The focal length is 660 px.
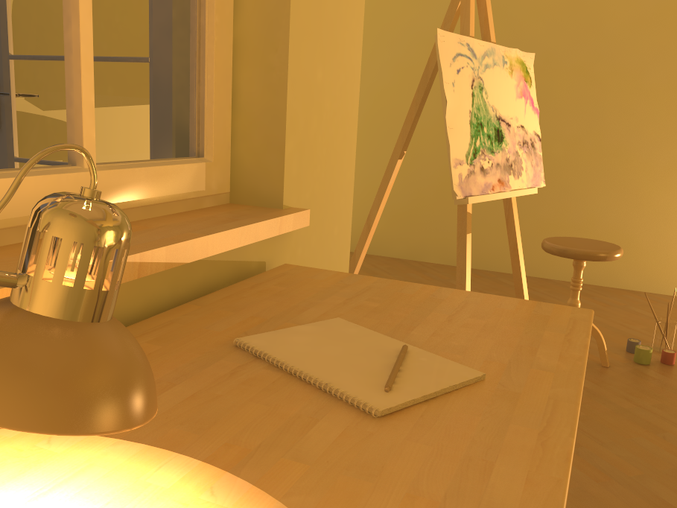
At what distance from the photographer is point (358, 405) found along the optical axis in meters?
0.79

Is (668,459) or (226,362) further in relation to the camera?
(668,459)

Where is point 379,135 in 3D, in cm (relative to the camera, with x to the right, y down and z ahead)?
(31, -90, 504)

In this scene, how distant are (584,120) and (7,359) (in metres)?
4.62

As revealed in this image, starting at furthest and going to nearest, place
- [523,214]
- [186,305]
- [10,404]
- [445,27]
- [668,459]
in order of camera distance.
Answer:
[523,214] → [445,27] → [668,459] → [186,305] → [10,404]

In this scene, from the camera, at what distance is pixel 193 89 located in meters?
1.43

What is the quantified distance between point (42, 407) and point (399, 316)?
881 mm

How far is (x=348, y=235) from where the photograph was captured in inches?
78.2

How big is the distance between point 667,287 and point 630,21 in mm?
1753

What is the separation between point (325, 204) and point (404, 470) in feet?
3.92

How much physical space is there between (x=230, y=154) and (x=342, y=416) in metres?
0.93

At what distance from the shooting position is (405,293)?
1.33m

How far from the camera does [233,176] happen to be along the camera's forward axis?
160 cm

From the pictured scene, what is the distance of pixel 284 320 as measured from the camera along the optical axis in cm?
111

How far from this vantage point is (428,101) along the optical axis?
4.85 meters

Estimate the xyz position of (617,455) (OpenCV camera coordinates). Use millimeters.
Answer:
(934, 674, 2223)

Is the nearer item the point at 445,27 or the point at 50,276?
the point at 50,276

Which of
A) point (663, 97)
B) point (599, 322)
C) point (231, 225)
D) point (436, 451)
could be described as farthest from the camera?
point (663, 97)

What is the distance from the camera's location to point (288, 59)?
1.49m

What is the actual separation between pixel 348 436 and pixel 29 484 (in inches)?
12.6

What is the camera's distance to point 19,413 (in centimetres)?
33

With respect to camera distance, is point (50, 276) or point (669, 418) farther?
point (669, 418)

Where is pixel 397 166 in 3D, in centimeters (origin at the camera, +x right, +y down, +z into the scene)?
(32, -47, 357)
